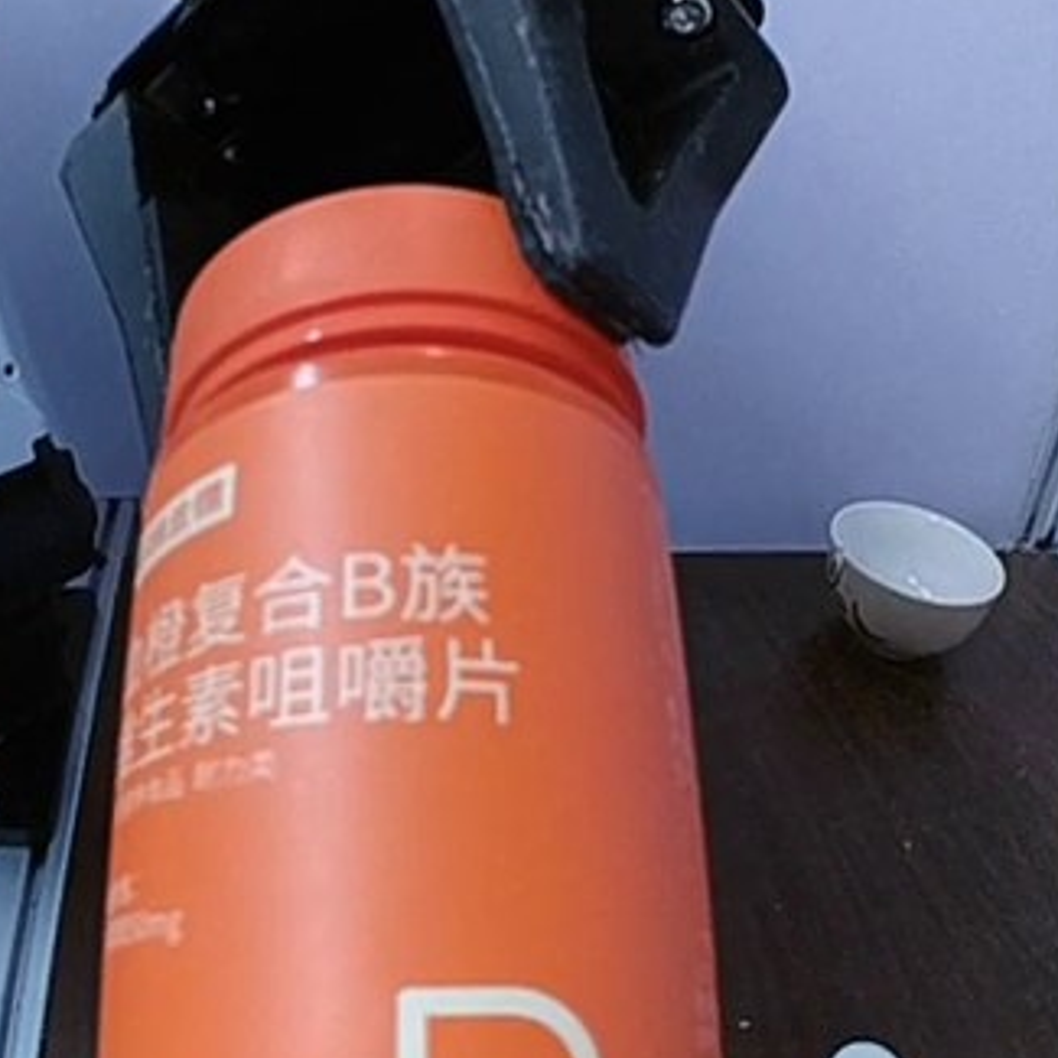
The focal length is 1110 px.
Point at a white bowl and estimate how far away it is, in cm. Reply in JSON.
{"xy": [942, 564], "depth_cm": 64.9}
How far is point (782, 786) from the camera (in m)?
0.55
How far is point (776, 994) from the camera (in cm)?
43.5
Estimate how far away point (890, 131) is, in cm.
64.3
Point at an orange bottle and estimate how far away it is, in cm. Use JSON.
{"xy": [415, 1020], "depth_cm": 6.5}
